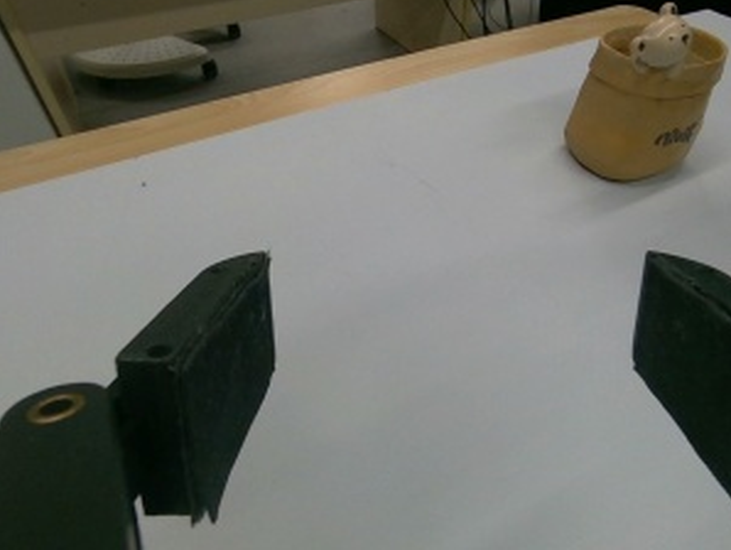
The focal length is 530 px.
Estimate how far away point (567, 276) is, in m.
0.287
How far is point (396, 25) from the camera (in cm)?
200.7
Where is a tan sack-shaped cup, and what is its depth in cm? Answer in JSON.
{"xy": [639, 106], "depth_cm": 31.2}
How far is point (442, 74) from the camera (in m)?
0.508
